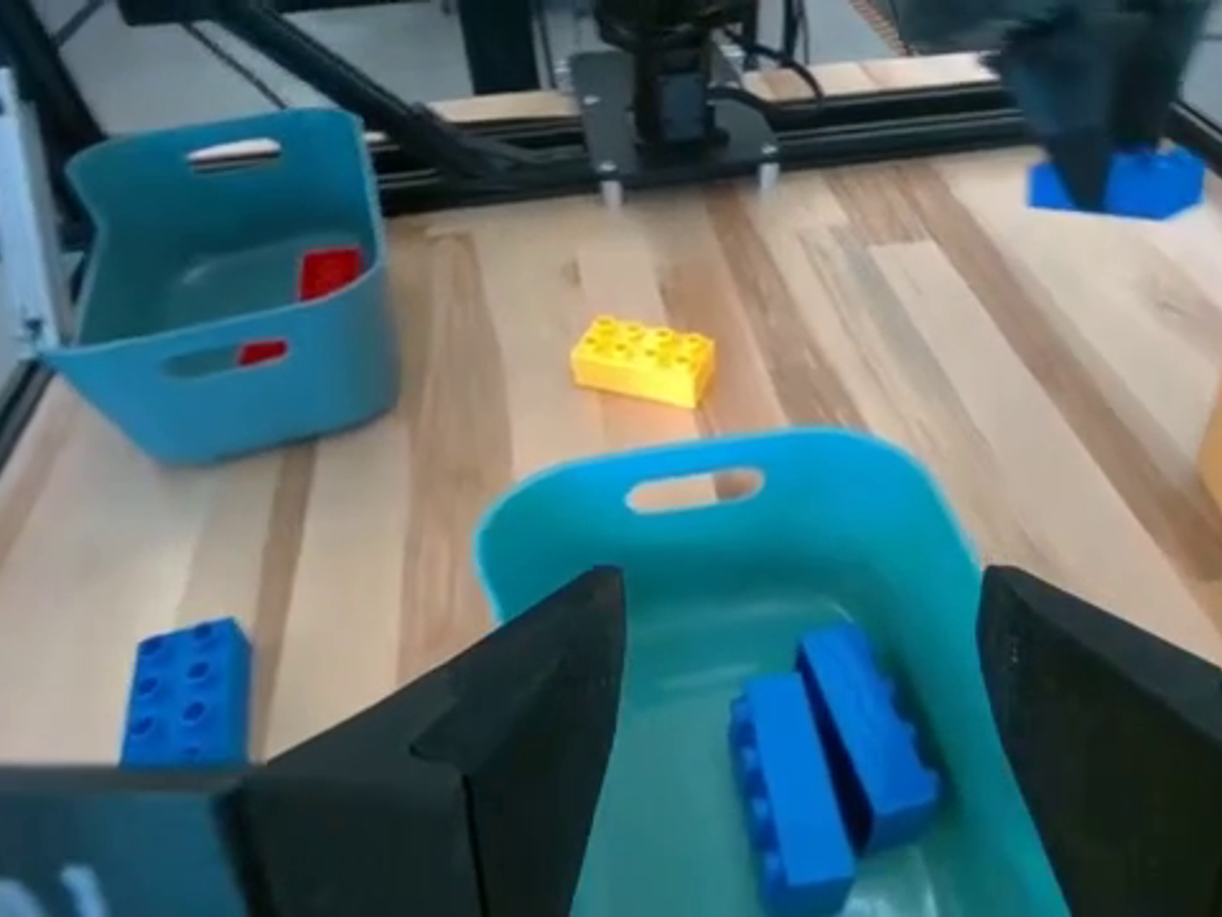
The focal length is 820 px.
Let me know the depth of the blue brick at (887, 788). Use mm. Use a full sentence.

The blue brick at (887, 788) is at a depth of 239 millimetres.

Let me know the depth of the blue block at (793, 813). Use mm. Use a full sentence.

The blue block at (793, 813) is at a depth of 234 millimetres.

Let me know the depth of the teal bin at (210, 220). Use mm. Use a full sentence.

The teal bin at (210, 220) is at a depth of 471 millimetres.

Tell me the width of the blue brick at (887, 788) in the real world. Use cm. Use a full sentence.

A gripper closing on the blue brick at (887, 788) needs an opening of about 2.6 centimetres.

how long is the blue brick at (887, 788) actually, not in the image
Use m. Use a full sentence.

The actual length of the blue brick at (887, 788) is close to 0.069 metres.

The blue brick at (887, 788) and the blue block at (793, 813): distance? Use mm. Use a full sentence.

Going straight from the blue brick at (887, 788) to the blue block at (793, 813) covers 29 millimetres.

